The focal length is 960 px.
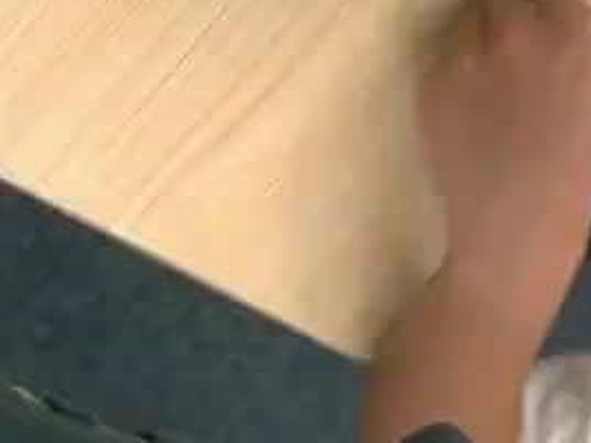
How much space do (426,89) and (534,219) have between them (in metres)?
0.080

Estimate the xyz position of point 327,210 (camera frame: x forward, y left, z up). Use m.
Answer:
(0.504, -0.018, 0.005)

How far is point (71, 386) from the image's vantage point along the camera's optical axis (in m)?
1.453

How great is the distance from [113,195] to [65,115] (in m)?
0.043

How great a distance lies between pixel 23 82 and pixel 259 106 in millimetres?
97

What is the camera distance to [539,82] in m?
0.425

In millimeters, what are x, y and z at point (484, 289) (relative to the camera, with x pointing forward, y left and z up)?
(457, -91, -33)

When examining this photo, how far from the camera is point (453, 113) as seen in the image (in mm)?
445

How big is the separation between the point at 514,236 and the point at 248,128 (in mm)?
133

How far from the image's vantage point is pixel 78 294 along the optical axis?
1383mm

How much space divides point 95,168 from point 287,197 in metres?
0.092

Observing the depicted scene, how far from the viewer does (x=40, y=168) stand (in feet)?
1.433

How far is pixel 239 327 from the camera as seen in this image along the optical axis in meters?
1.519

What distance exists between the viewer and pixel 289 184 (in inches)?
19.16

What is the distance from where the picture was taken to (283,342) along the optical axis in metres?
1.567

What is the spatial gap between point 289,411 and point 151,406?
23.8 cm

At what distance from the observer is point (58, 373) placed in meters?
1.433

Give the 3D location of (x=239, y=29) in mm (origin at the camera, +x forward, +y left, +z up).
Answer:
(436, 21, 82)
